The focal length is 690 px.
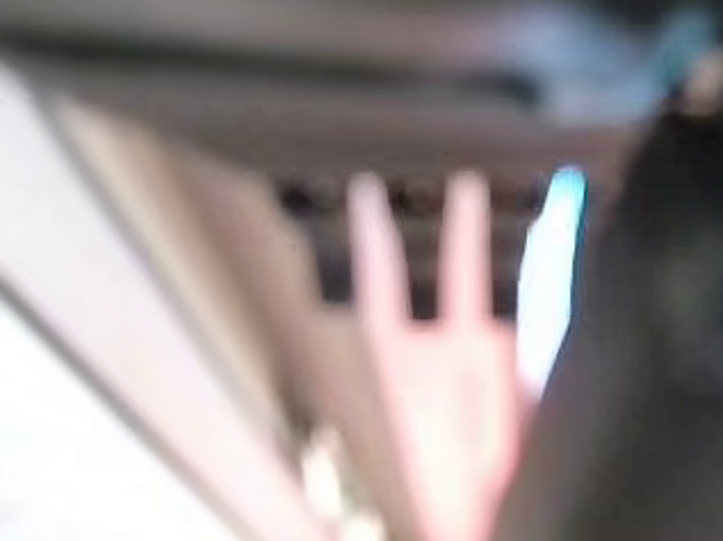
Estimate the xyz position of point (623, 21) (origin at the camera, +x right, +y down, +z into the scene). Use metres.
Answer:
(0.019, -0.018, 0.051)

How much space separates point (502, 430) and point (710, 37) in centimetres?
11.2

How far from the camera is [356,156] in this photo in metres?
0.070

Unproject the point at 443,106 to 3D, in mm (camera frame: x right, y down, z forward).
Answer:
(7, -13, 60)

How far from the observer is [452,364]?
0.380 ft

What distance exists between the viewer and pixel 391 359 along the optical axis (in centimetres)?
11.0

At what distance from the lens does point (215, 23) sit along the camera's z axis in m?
0.053

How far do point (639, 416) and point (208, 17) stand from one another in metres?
0.041

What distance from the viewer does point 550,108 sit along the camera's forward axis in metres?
0.060

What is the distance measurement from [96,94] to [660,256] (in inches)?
1.82

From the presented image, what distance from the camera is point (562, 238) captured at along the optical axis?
0.112 metres

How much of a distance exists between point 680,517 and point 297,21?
1.83 inches

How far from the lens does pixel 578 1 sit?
0.160 ft

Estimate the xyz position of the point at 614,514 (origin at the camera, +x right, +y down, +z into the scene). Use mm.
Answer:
(21, 21, 54)

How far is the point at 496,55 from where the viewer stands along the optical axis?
53 mm

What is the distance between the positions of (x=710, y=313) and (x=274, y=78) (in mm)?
37

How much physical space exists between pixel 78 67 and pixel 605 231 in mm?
42

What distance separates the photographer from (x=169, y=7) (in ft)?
0.173
